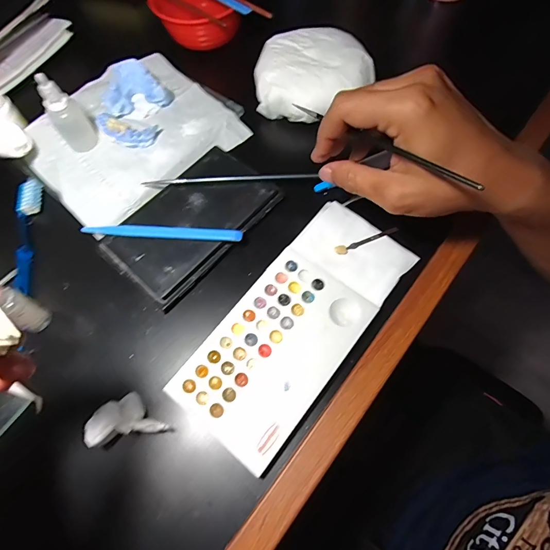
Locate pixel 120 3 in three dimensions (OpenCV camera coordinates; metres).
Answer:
(-0.217, -0.382, 0.506)

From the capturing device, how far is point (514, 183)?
228 millimetres

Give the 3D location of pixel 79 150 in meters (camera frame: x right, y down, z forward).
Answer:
(-0.199, -0.127, 0.365)

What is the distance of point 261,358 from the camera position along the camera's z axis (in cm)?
27.4

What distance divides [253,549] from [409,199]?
0.817 feet

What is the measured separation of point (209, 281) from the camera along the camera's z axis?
0.313 meters

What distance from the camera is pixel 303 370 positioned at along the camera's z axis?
0.880ft

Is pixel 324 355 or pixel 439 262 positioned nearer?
pixel 324 355

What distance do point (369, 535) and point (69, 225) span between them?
0.447 metres

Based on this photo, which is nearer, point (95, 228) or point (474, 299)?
point (95, 228)

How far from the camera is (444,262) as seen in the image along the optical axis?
307 millimetres

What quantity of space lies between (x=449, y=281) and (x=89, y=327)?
30.5cm

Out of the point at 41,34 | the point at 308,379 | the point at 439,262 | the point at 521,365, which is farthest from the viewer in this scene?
the point at 521,365

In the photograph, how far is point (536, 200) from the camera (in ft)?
0.760

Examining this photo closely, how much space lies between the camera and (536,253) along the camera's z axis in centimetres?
28.1

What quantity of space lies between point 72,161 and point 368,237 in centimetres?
30.0

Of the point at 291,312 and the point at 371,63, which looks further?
the point at 371,63

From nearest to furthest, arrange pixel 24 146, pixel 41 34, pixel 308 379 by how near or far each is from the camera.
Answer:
1. pixel 308 379
2. pixel 24 146
3. pixel 41 34

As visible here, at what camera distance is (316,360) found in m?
0.271

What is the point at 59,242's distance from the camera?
33.8 centimetres

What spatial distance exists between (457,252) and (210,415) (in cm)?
24.0

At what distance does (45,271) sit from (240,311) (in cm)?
18.7

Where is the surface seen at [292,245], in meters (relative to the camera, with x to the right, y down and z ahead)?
(0.015, -0.026, 0.313)
